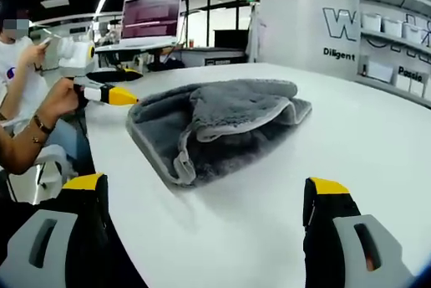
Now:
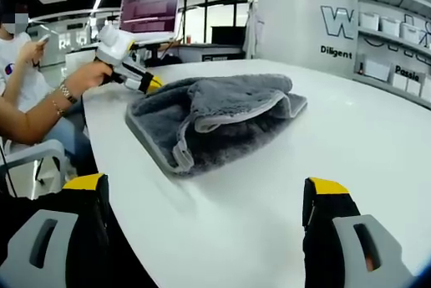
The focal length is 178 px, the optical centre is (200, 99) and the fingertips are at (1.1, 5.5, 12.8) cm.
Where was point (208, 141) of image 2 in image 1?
[210, 150]
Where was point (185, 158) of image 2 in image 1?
[186, 171]
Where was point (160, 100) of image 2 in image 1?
[162, 106]
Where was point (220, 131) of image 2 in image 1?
[223, 140]
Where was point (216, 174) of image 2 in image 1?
[219, 185]
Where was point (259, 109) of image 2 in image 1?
[264, 119]
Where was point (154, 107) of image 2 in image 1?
[156, 114]
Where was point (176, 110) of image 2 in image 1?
[178, 116]
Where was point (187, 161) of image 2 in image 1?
[188, 173]
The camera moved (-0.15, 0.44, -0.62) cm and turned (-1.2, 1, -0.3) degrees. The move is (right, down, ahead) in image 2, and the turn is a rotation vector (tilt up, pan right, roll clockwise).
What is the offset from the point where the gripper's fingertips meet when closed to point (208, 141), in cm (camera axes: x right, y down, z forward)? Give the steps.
Match in image 1: (210, 150)
Lens distortion: small
Corrected for the turn = (210, 150) rotated by (1.2, -1, 0.3) degrees = (207, 146)
Disparity in y = 146 − 141 = 5 px, too small to triangulate
Depth ≈ 21.9 cm
Right of the camera = (x − centre x) × depth ÷ focal length = (208 − 200) × 21.9 ÷ 178 = 1.0 cm
Down from the camera = (y − centre y) × depth ÷ focal length = (141 − 99) × 21.9 ÷ 178 = 5.2 cm
Offset = (right, down, depth) − fingertips = (1.0, 5.2, 21.9) − (1.1, 5.5, 12.8) = (-0.1, -0.3, 9.1) cm
Between the fingers? no
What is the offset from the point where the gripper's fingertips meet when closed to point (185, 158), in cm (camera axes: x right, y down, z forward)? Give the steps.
Match in image 1: (186, 171)
Lens distortion: small
Corrected for the turn = (186, 171) rotated by (1.2, -1, 0.3) degrees = (183, 167)
Disparity in y = 167 − 158 = 9 px, too small to triangulate
Depth ≈ 16.1 cm
Right of the camera ≈ -1.4 cm
Down from the camera ≈ 5.6 cm
Offset = (right, down, depth) − fingertips = (-1.4, 5.6, 16.1) − (1.1, 5.5, 12.8) = (-2.5, 0.1, 3.3) cm
Between the fingers? no
